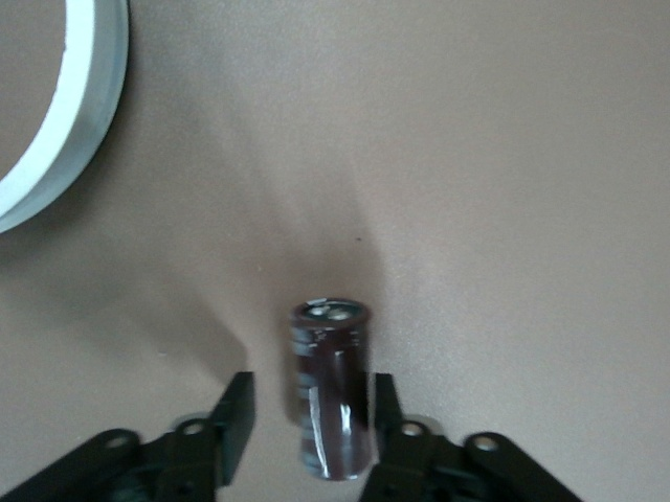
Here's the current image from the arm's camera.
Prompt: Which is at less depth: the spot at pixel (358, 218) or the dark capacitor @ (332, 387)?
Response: The dark capacitor @ (332, 387) is nearer the lens.

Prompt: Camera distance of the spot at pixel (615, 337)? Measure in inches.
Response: I'd estimate 7.1in.

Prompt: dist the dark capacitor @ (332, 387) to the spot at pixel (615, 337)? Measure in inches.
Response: It comes to 5.3in.

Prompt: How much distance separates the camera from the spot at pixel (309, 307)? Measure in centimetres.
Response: The depth is 14.8cm.

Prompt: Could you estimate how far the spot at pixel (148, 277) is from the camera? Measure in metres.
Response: Depth: 0.151m.

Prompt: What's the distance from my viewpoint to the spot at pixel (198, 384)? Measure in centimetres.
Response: I'd estimate 16.2cm.

